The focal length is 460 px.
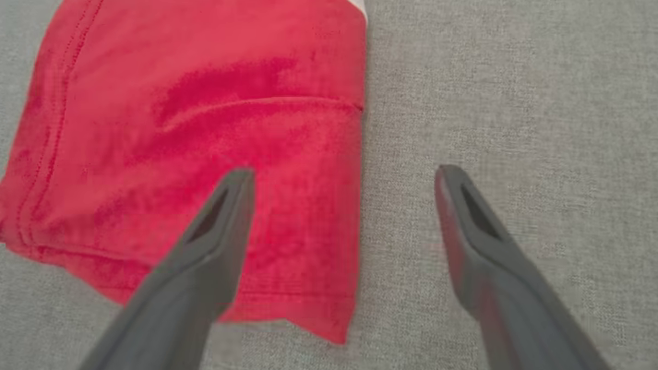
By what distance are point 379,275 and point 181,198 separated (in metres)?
0.091

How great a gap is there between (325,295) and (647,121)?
0.165 metres

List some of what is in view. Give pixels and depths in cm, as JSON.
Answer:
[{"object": "garment", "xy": [184, 143], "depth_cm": 20.7}]

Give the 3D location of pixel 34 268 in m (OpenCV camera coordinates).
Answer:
(-0.150, 0.043, 0.243)

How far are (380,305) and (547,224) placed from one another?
7.9cm

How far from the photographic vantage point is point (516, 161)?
0.665 ft

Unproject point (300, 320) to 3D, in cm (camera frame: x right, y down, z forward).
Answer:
(-1.1, 5.2, 17.7)

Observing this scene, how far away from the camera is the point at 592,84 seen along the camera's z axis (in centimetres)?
21.2

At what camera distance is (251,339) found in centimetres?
20.0

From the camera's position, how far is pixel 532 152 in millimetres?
203

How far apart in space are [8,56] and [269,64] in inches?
8.88

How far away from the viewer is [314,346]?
0.630 ft

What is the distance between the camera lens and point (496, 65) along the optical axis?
22.8 cm

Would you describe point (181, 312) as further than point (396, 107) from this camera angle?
No

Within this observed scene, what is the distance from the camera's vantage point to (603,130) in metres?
0.200

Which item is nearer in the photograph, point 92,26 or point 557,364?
point 557,364

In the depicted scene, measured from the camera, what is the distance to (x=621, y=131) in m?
0.198

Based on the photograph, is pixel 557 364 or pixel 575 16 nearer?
pixel 557 364
